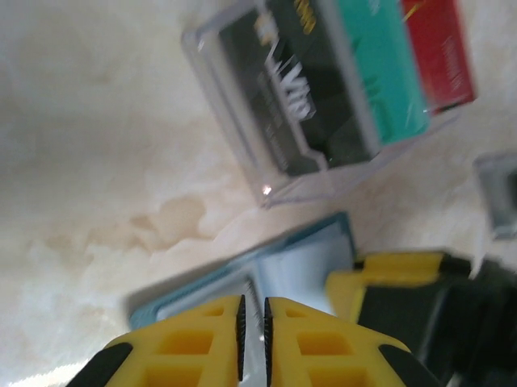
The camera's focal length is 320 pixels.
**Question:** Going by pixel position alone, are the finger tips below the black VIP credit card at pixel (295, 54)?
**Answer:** yes

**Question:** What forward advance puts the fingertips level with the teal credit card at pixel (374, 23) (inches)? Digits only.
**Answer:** 4.2

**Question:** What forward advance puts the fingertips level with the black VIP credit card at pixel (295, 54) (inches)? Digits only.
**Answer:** 4.0

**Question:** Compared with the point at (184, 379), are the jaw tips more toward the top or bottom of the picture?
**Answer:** top

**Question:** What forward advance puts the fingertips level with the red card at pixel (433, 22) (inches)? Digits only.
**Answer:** 4.8

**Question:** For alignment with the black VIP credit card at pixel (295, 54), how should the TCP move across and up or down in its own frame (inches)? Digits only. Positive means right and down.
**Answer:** [0.8, -2.6]

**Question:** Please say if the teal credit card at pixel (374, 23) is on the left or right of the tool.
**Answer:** right

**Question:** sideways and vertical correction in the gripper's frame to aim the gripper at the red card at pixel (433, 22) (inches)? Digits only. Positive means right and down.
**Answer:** [3.7, -3.2]

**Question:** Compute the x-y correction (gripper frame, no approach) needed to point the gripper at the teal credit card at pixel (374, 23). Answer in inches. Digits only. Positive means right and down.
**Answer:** [2.3, -3.2]

